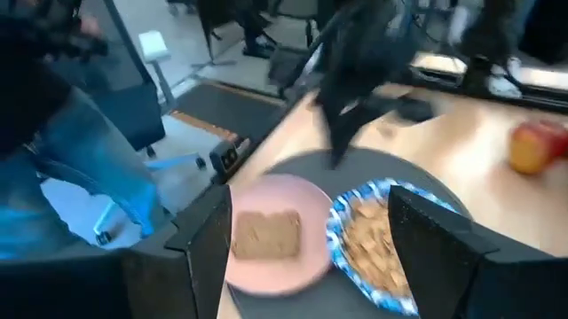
Relative to my fingers, the plate located at x=279, y=193 is on my left.
